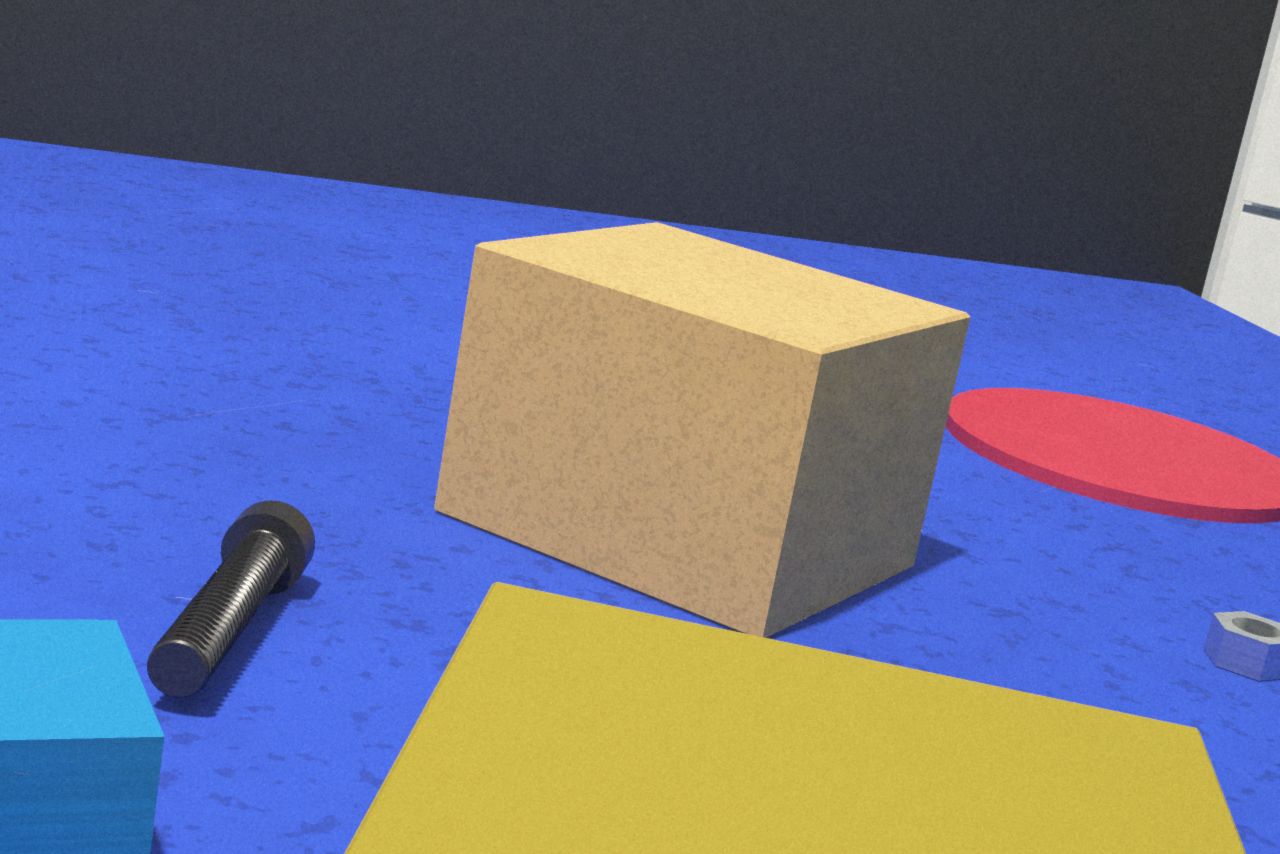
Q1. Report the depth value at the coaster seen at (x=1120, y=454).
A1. about 0.558 m

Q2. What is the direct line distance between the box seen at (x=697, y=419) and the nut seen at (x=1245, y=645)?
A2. about 0.126 m

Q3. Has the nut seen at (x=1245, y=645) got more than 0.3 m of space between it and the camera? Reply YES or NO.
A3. YES

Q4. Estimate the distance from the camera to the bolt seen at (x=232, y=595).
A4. about 0.333 m

